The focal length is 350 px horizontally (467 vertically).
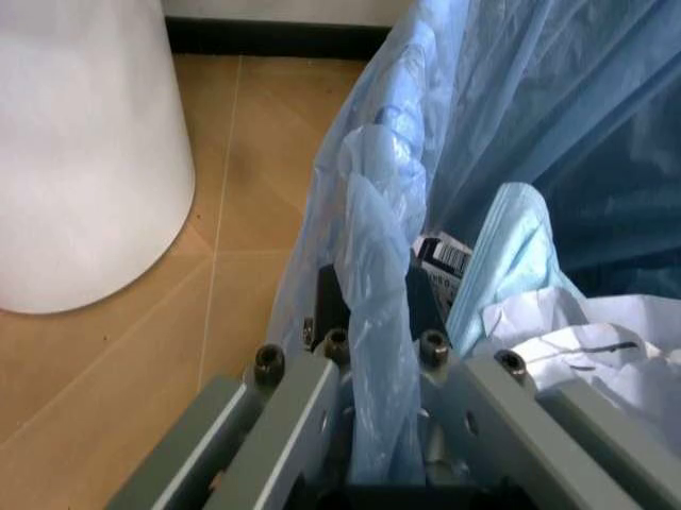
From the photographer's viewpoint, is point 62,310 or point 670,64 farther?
point 62,310

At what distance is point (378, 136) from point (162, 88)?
16.87 inches

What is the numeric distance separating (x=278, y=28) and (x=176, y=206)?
16.96 inches

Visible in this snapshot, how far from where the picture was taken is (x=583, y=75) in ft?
0.56

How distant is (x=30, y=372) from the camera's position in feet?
1.43

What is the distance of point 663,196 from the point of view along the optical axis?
0.18 metres

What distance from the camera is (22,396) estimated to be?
1.382 feet

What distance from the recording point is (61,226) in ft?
1.28

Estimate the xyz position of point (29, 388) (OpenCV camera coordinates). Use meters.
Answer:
(-0.385, 0.121, 0.426)

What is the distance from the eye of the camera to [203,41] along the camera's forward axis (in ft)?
2.53

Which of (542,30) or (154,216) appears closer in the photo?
(542,30)

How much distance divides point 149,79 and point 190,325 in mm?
245

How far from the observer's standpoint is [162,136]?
1.495ft

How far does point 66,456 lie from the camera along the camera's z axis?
39.7cm

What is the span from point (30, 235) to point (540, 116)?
49.6 centimetres

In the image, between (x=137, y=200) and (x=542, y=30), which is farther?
(x=137, y=200)

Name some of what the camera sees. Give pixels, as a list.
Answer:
- bag (372,319)

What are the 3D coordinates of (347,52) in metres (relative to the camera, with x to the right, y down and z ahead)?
(0.024, -0.372, 0.820)
